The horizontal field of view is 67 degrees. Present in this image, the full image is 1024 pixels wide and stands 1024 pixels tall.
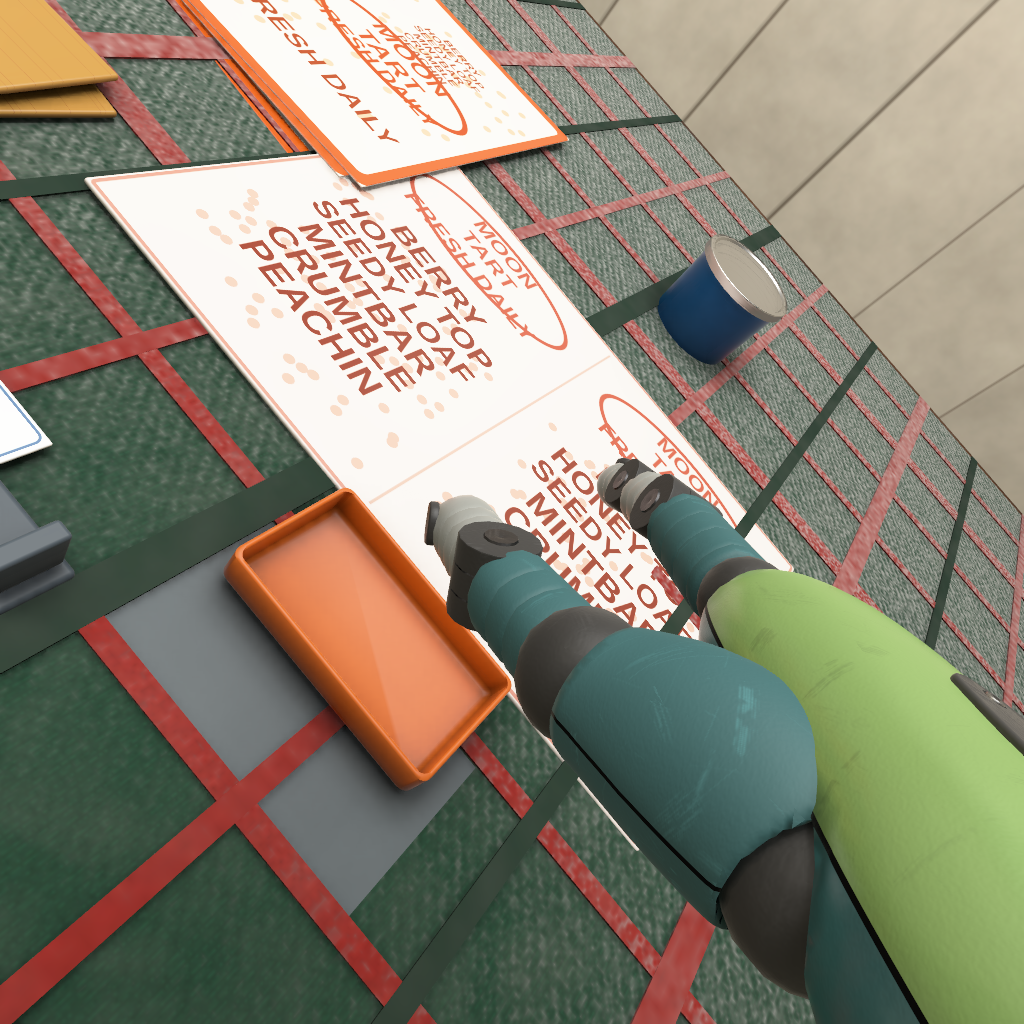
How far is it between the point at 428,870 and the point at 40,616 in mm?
204

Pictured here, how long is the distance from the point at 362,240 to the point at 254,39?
0.670ft

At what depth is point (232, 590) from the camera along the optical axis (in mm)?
379

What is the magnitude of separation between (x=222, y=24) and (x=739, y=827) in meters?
0.702

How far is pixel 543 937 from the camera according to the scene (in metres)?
0.380

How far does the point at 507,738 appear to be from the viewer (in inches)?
16.79

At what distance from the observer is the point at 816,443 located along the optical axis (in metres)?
0.849

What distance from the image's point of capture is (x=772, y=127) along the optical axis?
1711 millimetres

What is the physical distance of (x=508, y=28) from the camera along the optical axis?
948mm

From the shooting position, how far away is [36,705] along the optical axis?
1.010ft

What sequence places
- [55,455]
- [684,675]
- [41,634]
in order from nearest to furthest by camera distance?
[684,675], [41,634], [55,455]

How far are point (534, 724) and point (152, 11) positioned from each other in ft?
2.157

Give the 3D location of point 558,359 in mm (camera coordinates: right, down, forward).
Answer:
(38, -125, 637)

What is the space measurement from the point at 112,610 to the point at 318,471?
138mm

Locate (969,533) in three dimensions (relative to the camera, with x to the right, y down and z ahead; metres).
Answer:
(0.570, 0.027, 0.967)

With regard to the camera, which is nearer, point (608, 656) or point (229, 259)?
point (608, 656)

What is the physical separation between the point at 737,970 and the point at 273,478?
0.376 m

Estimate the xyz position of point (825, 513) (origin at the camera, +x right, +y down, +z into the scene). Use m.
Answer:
(0.314, 0.002, 0.777)

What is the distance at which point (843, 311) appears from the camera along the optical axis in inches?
44.58

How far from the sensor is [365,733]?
36.3cm

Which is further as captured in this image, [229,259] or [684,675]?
[229,259]

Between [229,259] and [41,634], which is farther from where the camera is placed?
[229,259]

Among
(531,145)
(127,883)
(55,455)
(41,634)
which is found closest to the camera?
(127,883)
